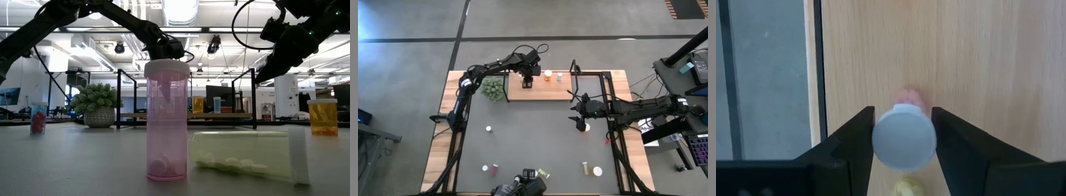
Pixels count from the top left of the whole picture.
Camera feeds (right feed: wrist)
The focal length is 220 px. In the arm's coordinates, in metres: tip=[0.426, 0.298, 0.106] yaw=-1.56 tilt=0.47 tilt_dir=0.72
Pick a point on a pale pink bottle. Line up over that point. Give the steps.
Pale pink bottle: at (904, 139)
Spot straight below the gripper: (904, 116)
Gap right in the image: about 0.006 m
Gap up in the image: about -0.005 m
Image right, in the arm's axes = (cos(yaw), sin(yaw)) = (cos(-1.56), sin(-1.56)) = (0.011, -1.000)
Image up, in the arm's axes = (-sin(yaw), cos(yaw)) = (1.000, 0.011)
Move = gap right * image right + gap up * image up = 0.006 * (0.011, -1.000) + (-0.005) * (1.000, 0.011) = (-0.005, -0.006) m
Target = tip + move = (0.426, 0.298) + (-0.005, -0.006) = (0.421, 0.292) m
Distance to move = sqrt((-0.005)^2 + (-0.006)^2) = 0.008 m
Lined up before the move (within 0.02 m)? 0.008 < 0.02, so yes
